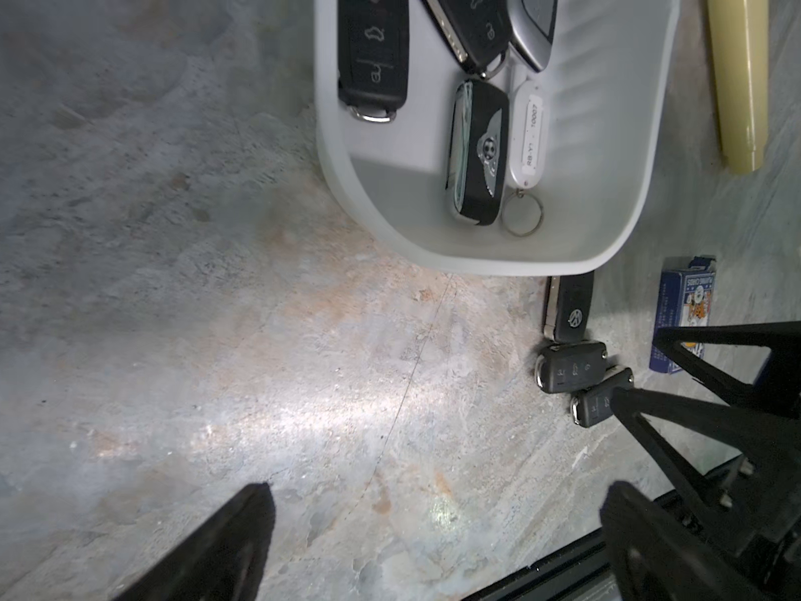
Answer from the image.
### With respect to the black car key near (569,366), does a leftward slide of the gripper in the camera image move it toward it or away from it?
away from it

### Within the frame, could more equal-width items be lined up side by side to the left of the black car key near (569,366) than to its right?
yes

